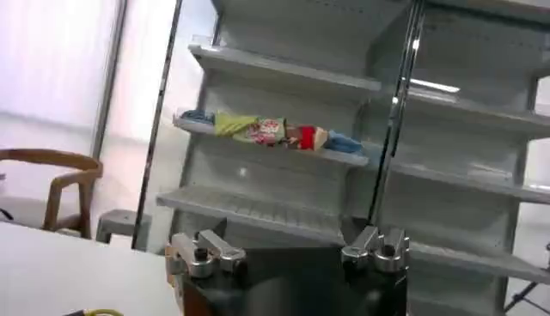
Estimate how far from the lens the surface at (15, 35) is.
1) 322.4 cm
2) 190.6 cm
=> 2
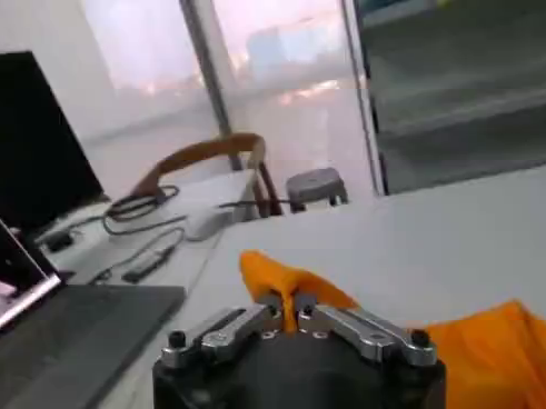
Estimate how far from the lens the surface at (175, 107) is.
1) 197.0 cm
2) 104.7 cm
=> 1
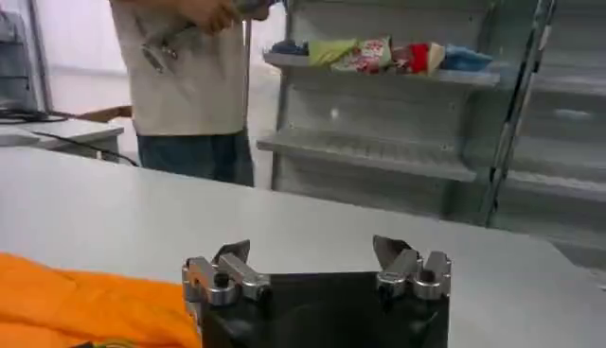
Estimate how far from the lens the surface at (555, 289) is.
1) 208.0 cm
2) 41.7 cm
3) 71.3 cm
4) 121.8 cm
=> 2
